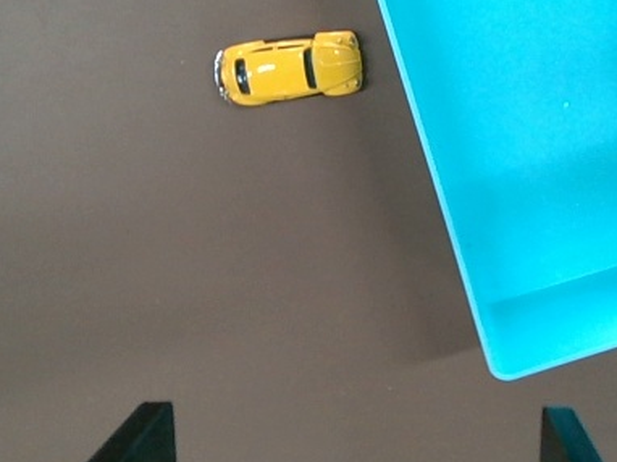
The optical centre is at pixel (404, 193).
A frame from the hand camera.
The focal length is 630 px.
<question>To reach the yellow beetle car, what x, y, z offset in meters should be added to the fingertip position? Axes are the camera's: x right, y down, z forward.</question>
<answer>(-0.092, -0.149, 0.288)</answer>
